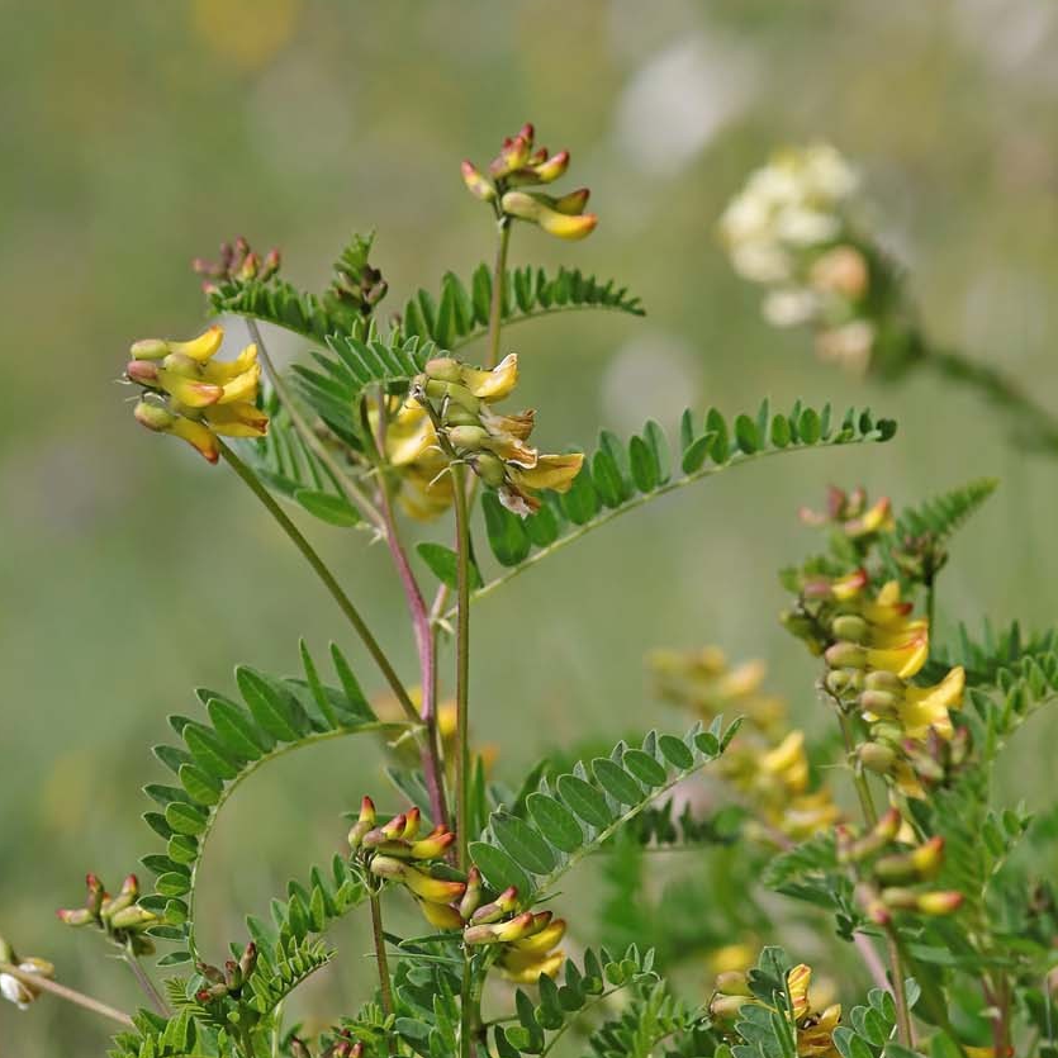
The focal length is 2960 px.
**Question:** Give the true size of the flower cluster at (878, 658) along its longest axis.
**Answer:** 54 mm

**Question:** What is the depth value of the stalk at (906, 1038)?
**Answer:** 481 mm

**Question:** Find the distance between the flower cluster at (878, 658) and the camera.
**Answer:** 517 mm

